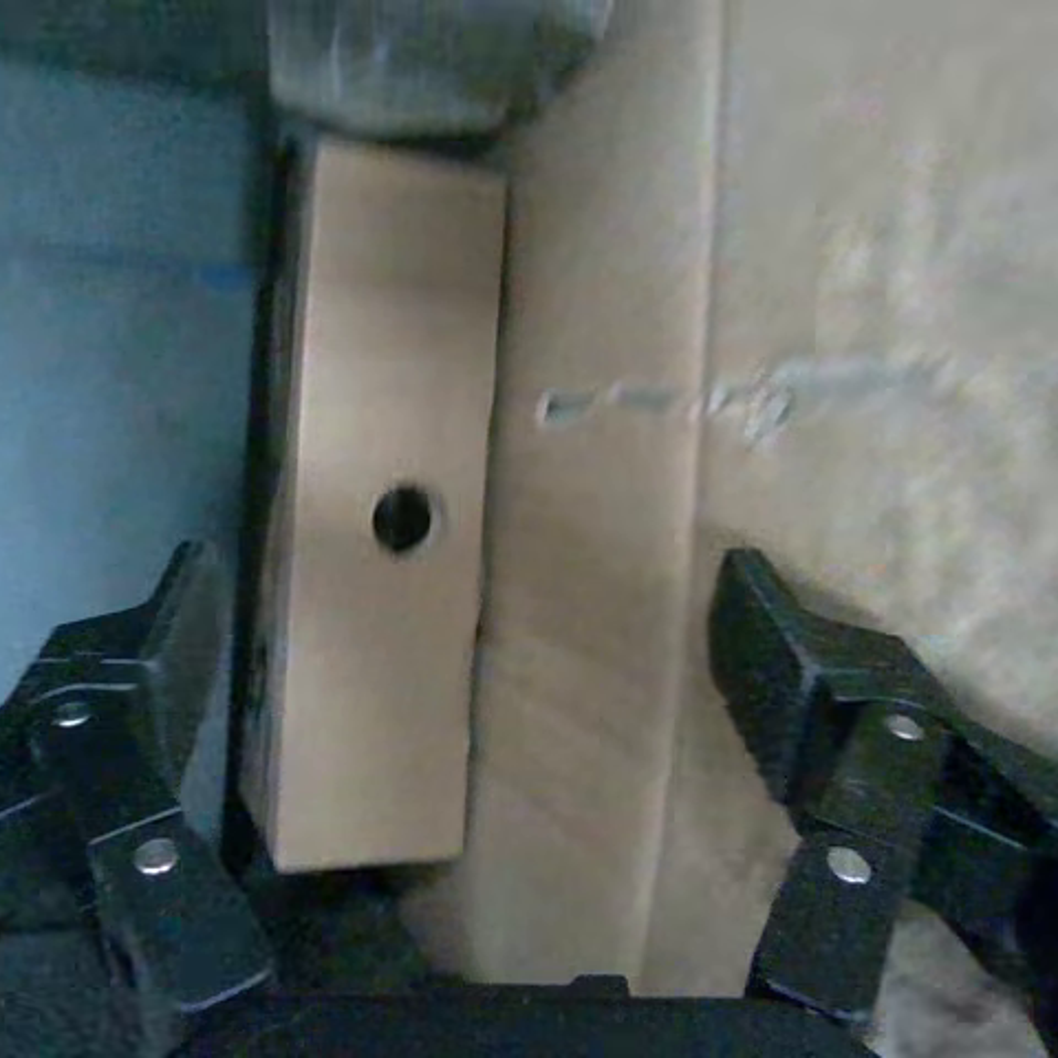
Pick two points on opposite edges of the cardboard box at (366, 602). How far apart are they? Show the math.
Actual size ≈ 16.2 cm
Edge pixels: (348, 865), (397, 152)
Apparent size = √((397 − 348)² + (865 − 152)²) = 715 px
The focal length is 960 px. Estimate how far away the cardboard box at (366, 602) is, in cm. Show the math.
Distance from the camera = focal length × actual size / apparent size = 960 × 16.2 / 715 = 21.8 cm
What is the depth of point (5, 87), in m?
0.217
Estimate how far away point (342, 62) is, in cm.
19.1
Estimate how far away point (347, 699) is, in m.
0.221
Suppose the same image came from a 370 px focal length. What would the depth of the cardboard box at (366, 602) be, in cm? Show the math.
Distance from the camera = focal length × actual size / apparent size = 370 × 16.2 / 715 = 8.4 cm
